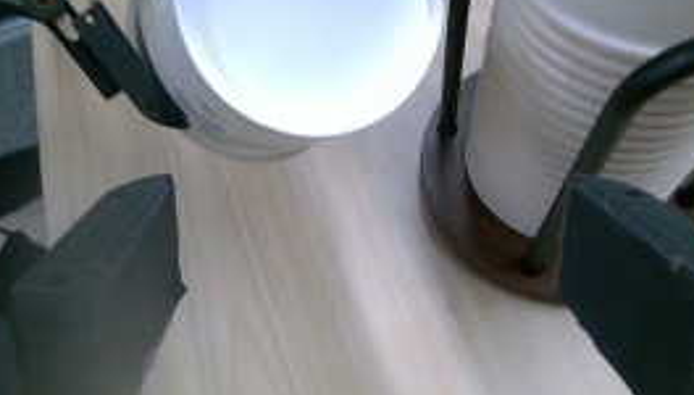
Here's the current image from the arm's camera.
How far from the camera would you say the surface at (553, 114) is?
6.0 in
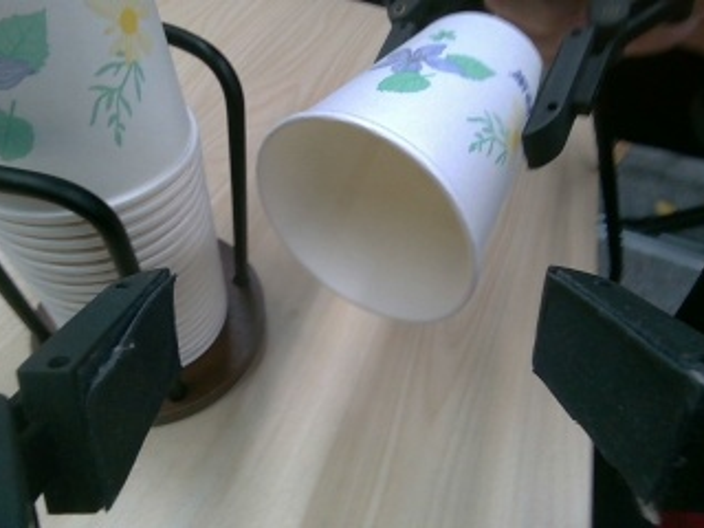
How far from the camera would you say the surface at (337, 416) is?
8.4 in
